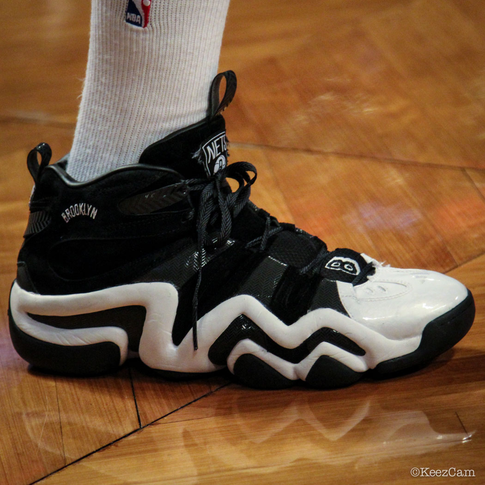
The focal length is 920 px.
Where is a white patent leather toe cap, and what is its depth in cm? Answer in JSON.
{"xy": [401, 300], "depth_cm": 64.8}
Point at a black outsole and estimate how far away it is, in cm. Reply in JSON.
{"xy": [249, 362], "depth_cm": 65.6}
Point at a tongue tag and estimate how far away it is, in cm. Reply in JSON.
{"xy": [227, 96], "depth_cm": 65.9}
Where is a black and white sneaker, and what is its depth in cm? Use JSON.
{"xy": [209, 278], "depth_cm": 65.8}
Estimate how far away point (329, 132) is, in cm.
98.7
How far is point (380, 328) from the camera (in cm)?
64.1
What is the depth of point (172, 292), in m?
0.649
